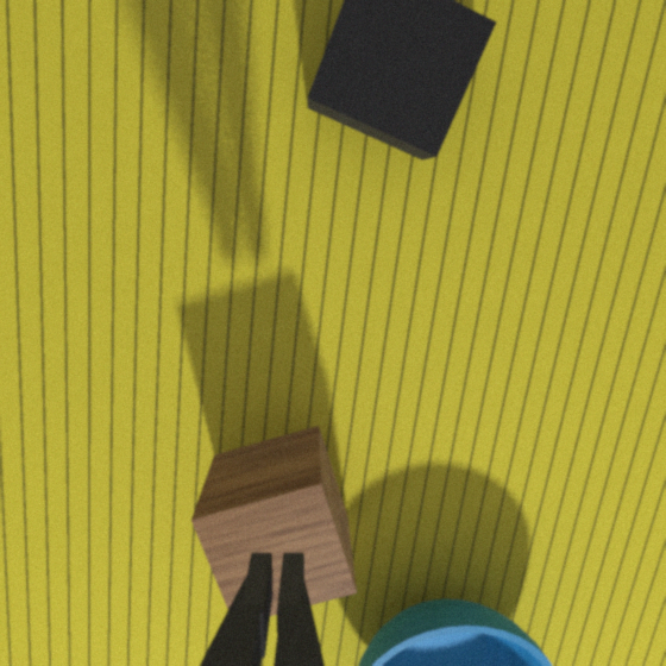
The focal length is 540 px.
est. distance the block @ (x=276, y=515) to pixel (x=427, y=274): 9.9cm
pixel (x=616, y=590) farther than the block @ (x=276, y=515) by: 6.6cm
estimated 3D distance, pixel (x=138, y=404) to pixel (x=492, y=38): 18.0cm
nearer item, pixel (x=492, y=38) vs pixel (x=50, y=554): pixel (x=492, y=38)
